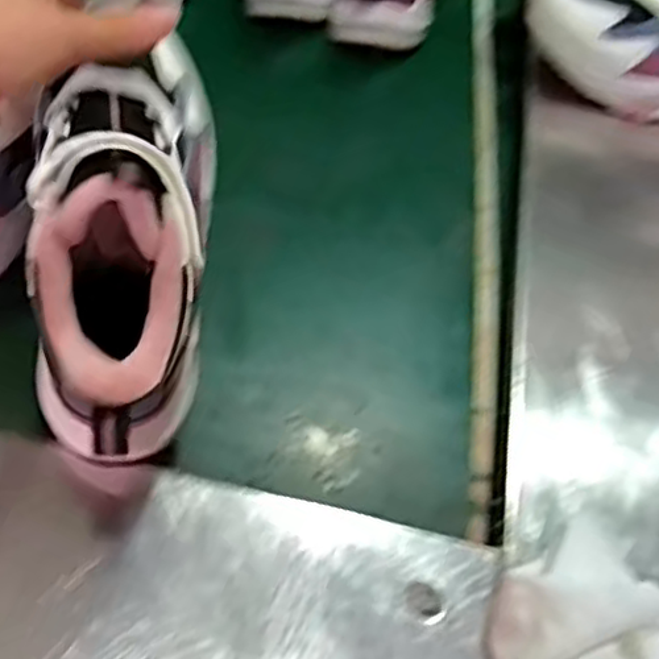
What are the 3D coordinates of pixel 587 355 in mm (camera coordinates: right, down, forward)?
(219, 24, 790)

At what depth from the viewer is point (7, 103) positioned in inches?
18.11

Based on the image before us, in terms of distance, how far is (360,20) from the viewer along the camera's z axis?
705 mm

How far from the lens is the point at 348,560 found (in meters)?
0.410

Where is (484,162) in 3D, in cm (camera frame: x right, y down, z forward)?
(10.8, -12.3, 65.0)

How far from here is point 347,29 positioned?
2.378ft

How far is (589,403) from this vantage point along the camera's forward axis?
0.789 metres

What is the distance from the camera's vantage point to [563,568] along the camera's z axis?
0.392m

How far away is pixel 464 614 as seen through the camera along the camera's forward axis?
15.94 inches

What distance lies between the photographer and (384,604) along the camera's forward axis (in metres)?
0.398

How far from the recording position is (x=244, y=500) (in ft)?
1.404

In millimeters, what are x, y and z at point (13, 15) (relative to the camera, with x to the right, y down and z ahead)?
(-143, -141, 360)
